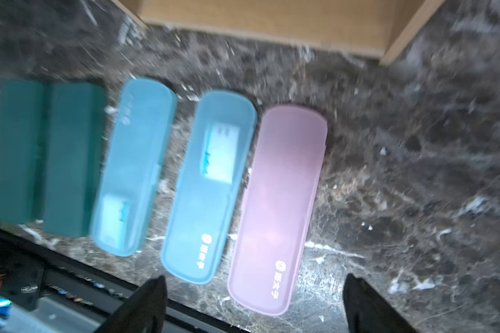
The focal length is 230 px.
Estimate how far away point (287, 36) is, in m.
0.253
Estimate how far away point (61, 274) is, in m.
0.337
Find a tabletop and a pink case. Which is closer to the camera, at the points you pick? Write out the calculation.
Tabletop: pixel (422, 160), depth: about 23.8 cm
Pink case: pixel (276, 208), depth: about 26.9 cm
Compare the depths: 23.8 < 26.9
Closer: tabletop
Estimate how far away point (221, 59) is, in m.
0.295
